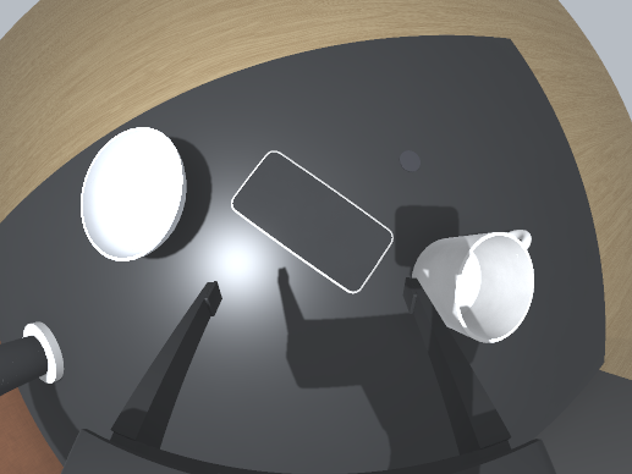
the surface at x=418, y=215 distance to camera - 261 mm
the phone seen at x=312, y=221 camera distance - 246 mm
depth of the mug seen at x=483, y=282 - 251 mm
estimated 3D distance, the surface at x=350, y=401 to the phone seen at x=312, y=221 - 192 mm
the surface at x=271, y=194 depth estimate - 246 mm
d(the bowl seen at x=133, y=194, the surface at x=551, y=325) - 566 mm
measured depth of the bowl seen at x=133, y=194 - 242 mm
